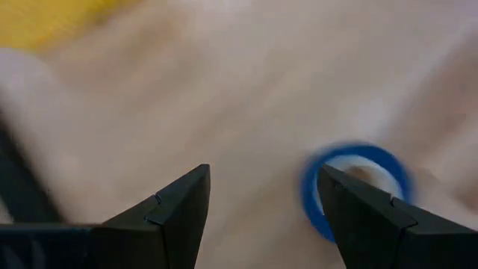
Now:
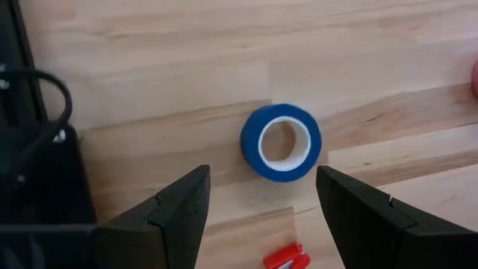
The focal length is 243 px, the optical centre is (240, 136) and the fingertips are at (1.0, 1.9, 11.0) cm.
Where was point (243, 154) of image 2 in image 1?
[307, 215]
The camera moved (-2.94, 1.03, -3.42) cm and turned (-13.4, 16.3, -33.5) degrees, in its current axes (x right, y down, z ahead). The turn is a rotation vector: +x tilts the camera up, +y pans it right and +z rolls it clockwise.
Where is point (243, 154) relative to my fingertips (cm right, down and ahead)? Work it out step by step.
Same point in image 1: (307, 215)
Lens distortion: small
Corrected for the turn = (307, 215) rotated by (13.4, -16.3, 33.5) degrees = (203, 160)
Parallax in x = 203 − 243 = -40 px
Pixels from centre = 203 − 240 = -37 px
Depth = (focal length × move right − pixels from centre × move ahead) ÷ parallax = (243 × (-2.94) − (-37) × (-3.42)) ÷ (-40) = (-714.42 − 126.54) ÷ (-40) = -840.96 ÷ (-40) = 21.0 cm
Right of the camera = (x − centre x) × depth ÷ focal length = (243 − 240) × 21.0 ÷ 243 = 0.3 cm
Down from the camera = (y − centre y) × depth ÷ focal length = (154 − 136) × 21.0 ÷ 243 = 1.6 cm
From the fingertips = (right, down, depth) − fingertips = (0.3, 1.6, 21.0) − (1.0, 1.9, 11.0) = (-0.7, -0.3, 10.0) cm
Would the fingertips close on that exact spot? no
